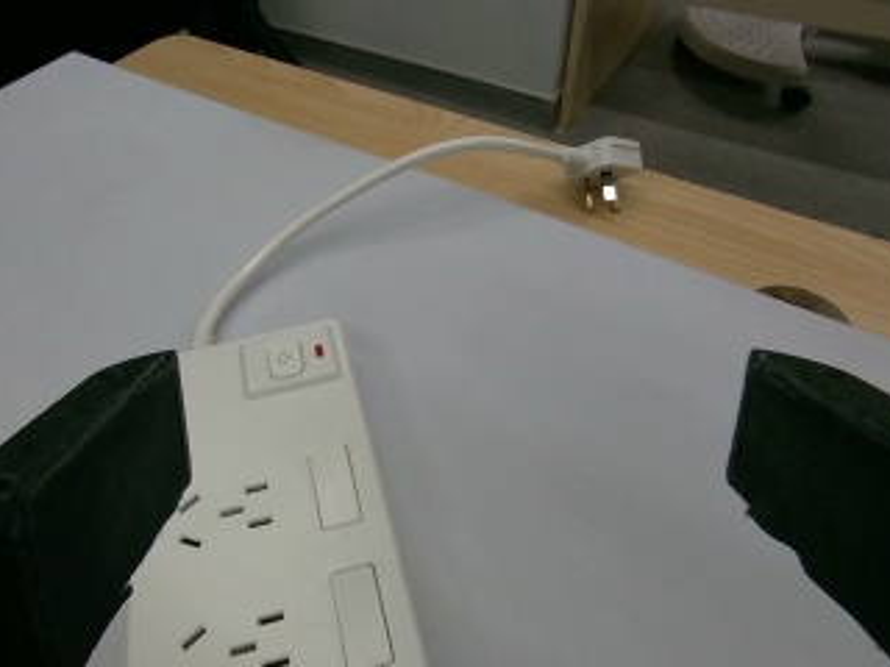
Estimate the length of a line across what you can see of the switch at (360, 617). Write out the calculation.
Real size ≈ 1.3 cm
Endpoints: (338, 622), (381, 613)
Apparent size = √((381 − 338)² + (622 − 613)²) = 44 px
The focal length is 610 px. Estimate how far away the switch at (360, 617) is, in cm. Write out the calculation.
Distance from the camera = focal length × real size ÷ apparent size = 610 × 1.3 ÷ 44 = 18.0 cm
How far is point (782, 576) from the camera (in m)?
0.202
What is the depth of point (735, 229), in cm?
34.2
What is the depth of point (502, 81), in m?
1.450
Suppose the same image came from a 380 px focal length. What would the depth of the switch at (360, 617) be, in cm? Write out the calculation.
Distance from the camera = focal length × real size ÷ apparent size = 380 × 1.3 ÷ 44 = 11.2 cm
